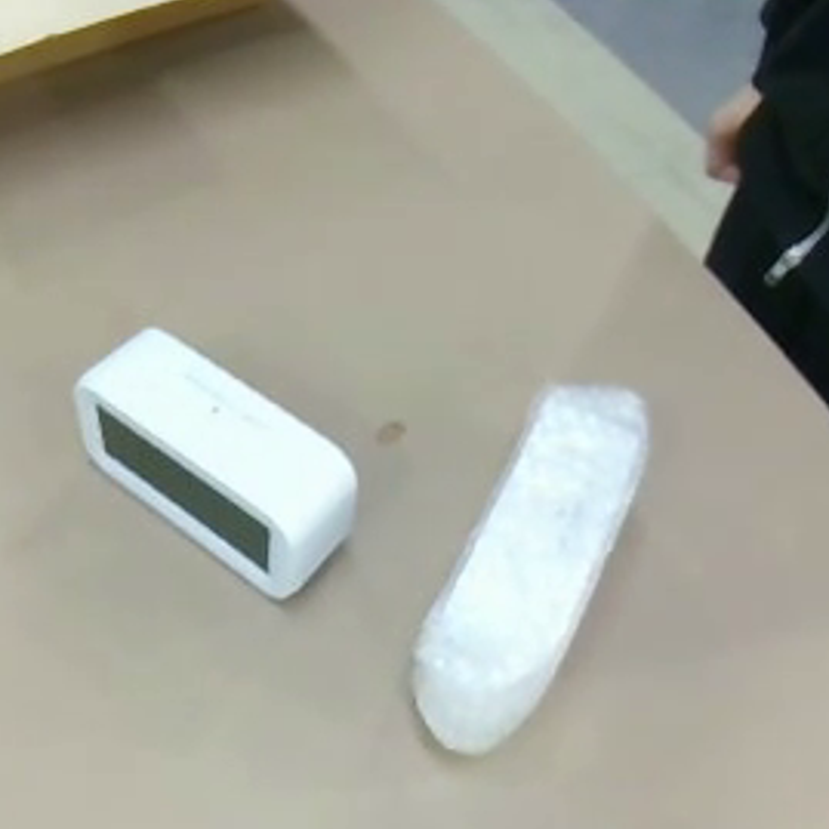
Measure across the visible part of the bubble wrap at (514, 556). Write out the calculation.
Real span: about 5.4 cm
Edges: (471, 535), (590, 595)
Apparent span = sqrt((590 - 471)^2 + (595 - 535)^2) = 133 px
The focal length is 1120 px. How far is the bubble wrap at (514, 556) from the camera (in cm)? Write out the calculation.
Distance = focal length * real span / apparent span = 1120 * 5.4 / 133 = 45.5 cm
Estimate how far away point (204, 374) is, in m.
0.503
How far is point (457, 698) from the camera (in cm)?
43.9
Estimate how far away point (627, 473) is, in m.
0.466
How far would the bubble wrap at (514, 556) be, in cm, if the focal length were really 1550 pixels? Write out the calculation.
Distance = focal length * real span / apparent span = 1550 * 5.4 / 133 = 62.9 cm
